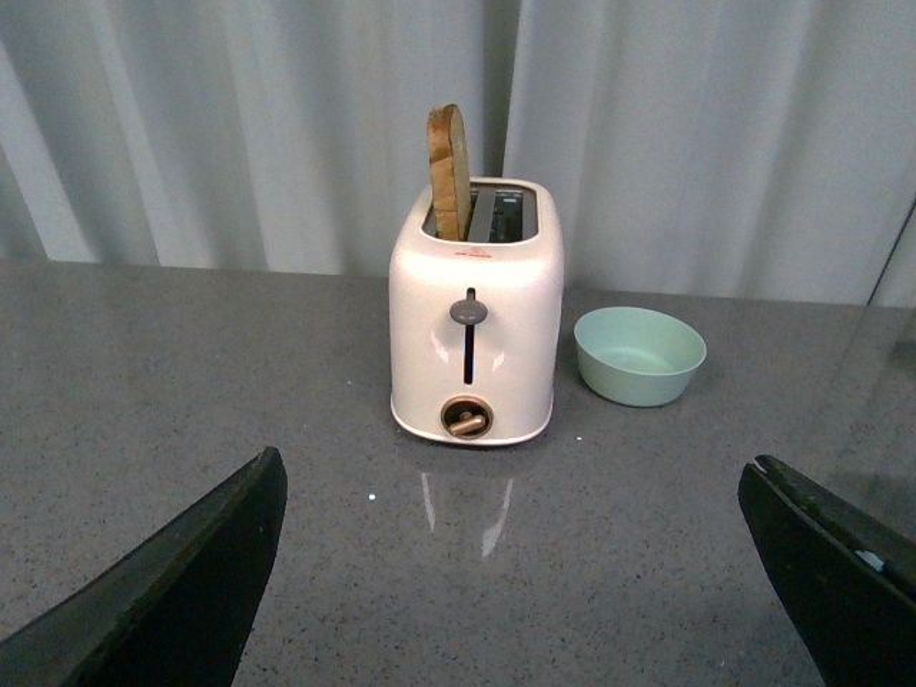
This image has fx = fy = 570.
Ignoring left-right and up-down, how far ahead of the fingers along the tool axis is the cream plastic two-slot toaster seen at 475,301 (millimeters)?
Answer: 258 millimeters ahead.
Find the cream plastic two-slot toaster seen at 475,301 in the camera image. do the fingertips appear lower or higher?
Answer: The fingertips are lower in the camera image.
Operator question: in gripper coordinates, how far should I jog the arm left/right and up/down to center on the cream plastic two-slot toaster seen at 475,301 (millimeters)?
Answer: It's 3 millimeters to the right and 87 millimeters down in the gripper's frame.
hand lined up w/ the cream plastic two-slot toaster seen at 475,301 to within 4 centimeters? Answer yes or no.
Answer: No.
